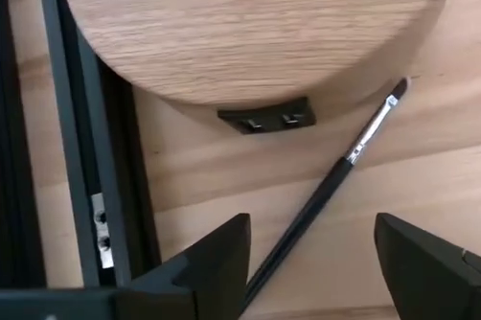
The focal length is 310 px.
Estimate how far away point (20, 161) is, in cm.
13.6
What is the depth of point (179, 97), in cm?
10.0
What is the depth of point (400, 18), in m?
0.09
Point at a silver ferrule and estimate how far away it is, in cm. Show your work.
Pixel: (373, 125)
Edge pixels: (348, 161), (394, 96)
Apparent span = √((394 - 348)² + (161 - 96)²) = 80 px
Actual span ≈ 3.1 cm
Depth = focal length × actual span / apparent span = 310 × 3.1 / 80 = 12.0 cm
